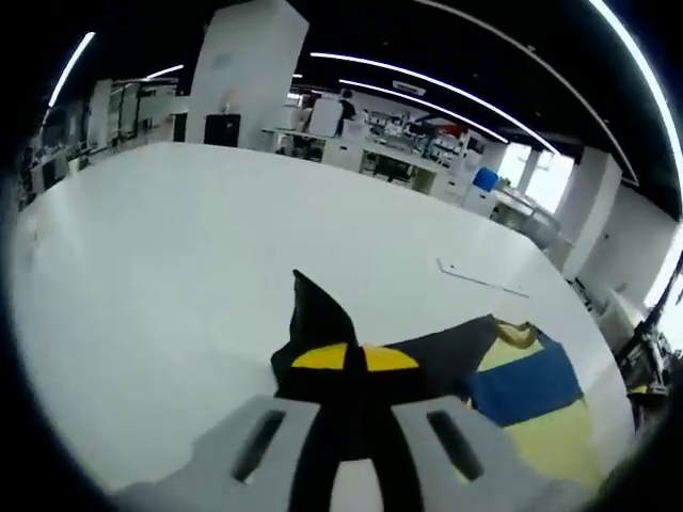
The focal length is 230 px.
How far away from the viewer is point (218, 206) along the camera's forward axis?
43.8 centimetres

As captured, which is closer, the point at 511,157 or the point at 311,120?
the point at 311,120

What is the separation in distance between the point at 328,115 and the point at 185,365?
2278 millimetres

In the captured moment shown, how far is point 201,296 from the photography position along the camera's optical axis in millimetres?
241

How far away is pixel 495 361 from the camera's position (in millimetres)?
257

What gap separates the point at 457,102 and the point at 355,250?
653.8 cm

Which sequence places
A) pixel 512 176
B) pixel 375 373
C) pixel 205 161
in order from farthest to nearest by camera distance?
1. pixel 512 176
2. pixel 205 161
3. pixel 375 373

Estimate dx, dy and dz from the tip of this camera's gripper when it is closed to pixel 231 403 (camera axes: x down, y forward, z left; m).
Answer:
(0.089, 0.027, 0.109)

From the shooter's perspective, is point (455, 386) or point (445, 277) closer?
point (455, 386)

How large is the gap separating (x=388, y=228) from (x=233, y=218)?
361 mm

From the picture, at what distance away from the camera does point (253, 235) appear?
0.383m

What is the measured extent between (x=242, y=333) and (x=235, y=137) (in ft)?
7.630

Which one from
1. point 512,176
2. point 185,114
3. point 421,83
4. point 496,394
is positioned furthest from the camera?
point 512,176

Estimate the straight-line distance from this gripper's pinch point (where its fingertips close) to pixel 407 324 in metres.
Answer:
0.196

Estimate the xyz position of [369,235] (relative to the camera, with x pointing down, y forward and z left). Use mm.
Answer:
(-38, 493, -39)

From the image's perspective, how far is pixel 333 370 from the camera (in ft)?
0.277

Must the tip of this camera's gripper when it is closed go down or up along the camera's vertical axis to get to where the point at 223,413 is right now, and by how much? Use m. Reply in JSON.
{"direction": "down", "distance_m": 0.095}

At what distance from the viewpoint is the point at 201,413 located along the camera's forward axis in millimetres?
130

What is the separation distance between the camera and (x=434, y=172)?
2.169m

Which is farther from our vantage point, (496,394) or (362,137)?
(362,137)

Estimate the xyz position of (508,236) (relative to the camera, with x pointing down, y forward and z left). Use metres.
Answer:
(-0.075, 0.852, -0.716)

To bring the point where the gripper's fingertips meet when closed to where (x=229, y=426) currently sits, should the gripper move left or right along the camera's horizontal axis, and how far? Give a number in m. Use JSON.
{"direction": "left", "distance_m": 0.034}

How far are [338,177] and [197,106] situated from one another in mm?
2261

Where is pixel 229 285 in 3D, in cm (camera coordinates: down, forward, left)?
(4.4, 27.2, 16.5)

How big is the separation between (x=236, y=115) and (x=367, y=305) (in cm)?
232.6

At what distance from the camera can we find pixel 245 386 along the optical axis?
171mm

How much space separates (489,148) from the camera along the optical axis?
540.0 centimetres
